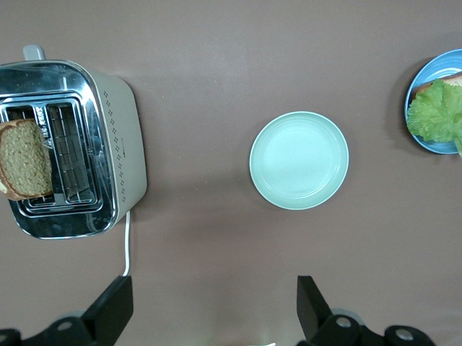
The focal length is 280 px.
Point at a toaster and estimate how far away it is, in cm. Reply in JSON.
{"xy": [68, 148], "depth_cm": 39.9}
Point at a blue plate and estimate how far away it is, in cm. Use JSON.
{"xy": [436, 67], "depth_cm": 53.9}
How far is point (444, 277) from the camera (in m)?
0.644
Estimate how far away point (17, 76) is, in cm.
35.5
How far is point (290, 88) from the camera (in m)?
0.547
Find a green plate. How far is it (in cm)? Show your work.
Location: (299, 161)
Edges: (249, 160), (349, 160)
Apparent size = 349 − 249 = 100 px
Actual size ≈ 20.1 cm
Distance from the camera = focal length × actual size / apparent size = 280 × 20.1 / 100 = 56.3 cm
